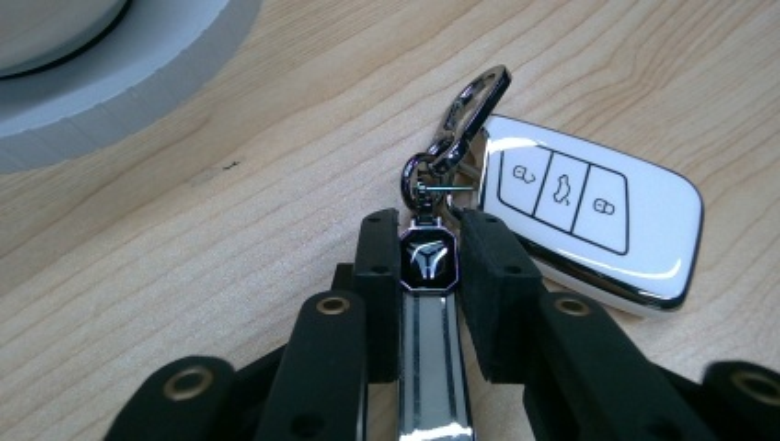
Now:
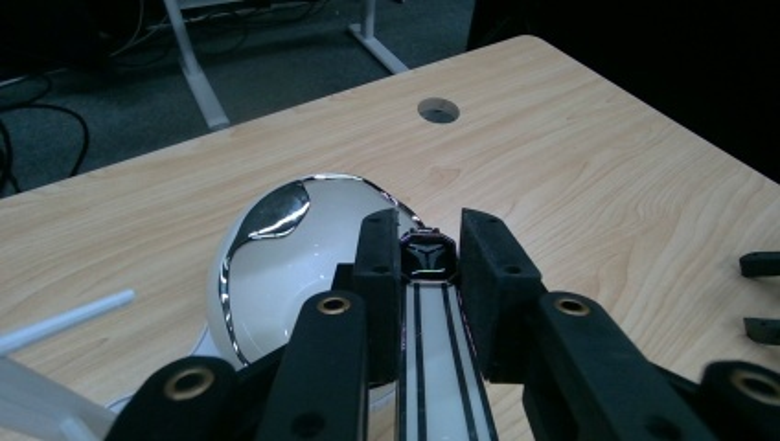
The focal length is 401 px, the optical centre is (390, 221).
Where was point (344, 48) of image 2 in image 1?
out of view
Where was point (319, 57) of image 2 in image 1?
out of view
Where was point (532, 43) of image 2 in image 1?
out of view
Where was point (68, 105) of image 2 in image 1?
out of view
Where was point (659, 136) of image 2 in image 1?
out of view
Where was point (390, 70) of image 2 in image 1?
out of view
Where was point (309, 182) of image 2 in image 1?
out of view
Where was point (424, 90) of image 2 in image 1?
out of view
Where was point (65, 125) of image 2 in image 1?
out of view
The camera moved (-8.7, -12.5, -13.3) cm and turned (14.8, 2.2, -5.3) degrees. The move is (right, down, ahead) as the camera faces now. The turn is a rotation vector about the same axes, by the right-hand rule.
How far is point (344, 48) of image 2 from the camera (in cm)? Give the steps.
Same point in image 1: out of view, so can't triangulate
Depth by eye ≈ 180.8 cm
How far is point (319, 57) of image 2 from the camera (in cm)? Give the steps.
Same point in image 1: out of view, so can't triangulate
Depth by eye ≈ 174.7 cm
